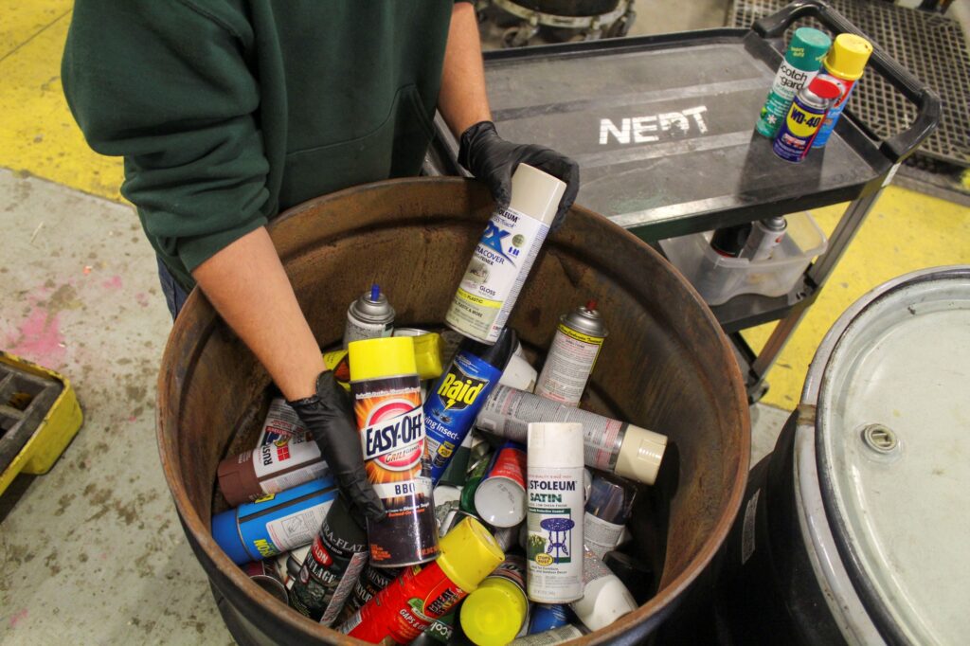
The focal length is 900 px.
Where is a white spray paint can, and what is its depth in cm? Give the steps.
Position in the image: (504, 255)
Edges: (466, 334), (546, 173)
Span in pixels = √((546 - 466)² + (334 - 173)²) = 180 px
True span ≈ 19.8 cm
Distance from the camera = focal length × true span / span in pixels = 900 × 19.8 / 180 = 99.0 cm
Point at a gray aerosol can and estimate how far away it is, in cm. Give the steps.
Position in the image: (555, 512)
Edges: (555, 422), (555, 601)
Span in pixels = 601 - 422 = 179 px
True span ≈ 18.8 cm
Distance from the camera = focal length × true span / span in pixels = 900 × 18.8 / 179 = 94.5 cm
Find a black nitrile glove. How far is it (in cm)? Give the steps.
Position in the image: (339, 442)
Edges: (316, 378), (372, 520)
Span in pixels = √((372 - 316)² + (520 - 378)²) = 153 px
True span ≈ 15.6 cm
Distance from the camera = focal length × true span / span in pixels = 900 × 15.6 / 153 = 91.8 cm
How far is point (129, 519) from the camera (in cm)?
139.5
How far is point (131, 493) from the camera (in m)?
1.424
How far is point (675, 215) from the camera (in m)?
1.148
